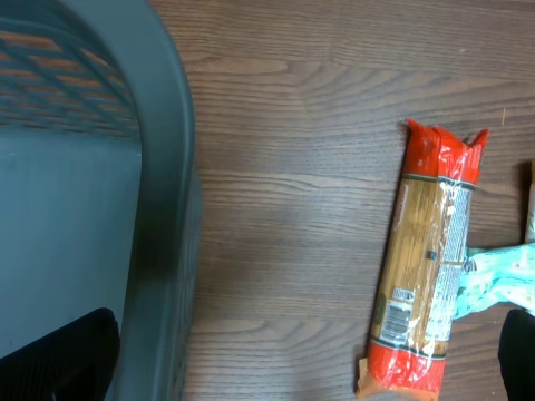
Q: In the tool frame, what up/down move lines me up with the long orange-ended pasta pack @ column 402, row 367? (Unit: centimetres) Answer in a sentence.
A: It's 24.8cm down.
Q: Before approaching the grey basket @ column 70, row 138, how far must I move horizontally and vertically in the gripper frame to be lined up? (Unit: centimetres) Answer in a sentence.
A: It's 23.3cm left and 2.9cm down.
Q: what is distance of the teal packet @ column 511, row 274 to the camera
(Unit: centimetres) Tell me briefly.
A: Approximately 38.8cm.
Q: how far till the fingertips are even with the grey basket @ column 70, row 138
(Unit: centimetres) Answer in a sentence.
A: That'd be 27.9cm.
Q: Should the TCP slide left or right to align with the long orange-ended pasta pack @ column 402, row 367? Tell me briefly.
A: Right, that's it.
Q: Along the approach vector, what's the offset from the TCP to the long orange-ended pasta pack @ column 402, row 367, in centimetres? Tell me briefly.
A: Around 19.1cm forward.
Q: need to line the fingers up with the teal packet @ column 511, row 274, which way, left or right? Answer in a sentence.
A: For the teal packet @ column 511, row 274, it's right.
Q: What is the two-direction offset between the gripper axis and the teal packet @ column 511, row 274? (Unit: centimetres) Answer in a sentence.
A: It's 22.4cm right and 16.9cm down.
